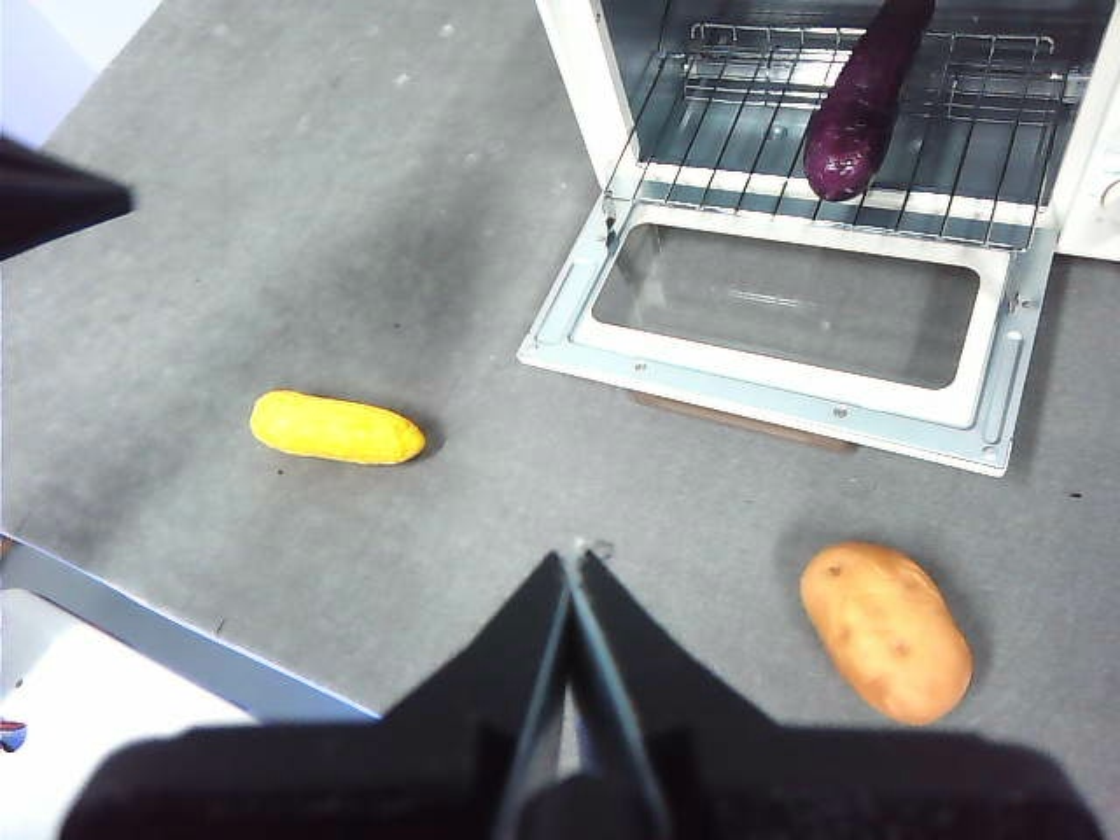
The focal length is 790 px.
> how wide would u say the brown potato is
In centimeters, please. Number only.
6.1
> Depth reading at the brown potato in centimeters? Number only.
37.2
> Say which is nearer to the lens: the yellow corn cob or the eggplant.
eggplant
